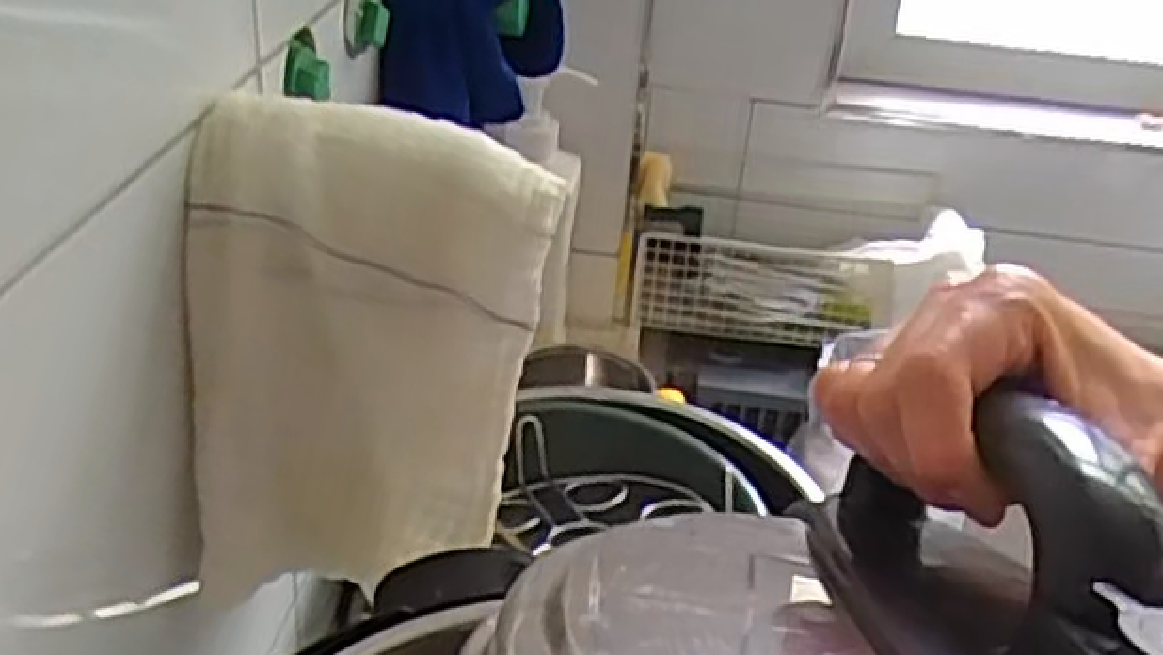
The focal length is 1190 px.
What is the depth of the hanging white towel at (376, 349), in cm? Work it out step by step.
Opposite edges: (370, 107), (370, 594)
True span ≈ 19.7 cm
Span in the image = 594 - 107 = 487 px
Depth = focal length × true span / span in the image = 1190 × 19.7 / 487 = 48.1 cm
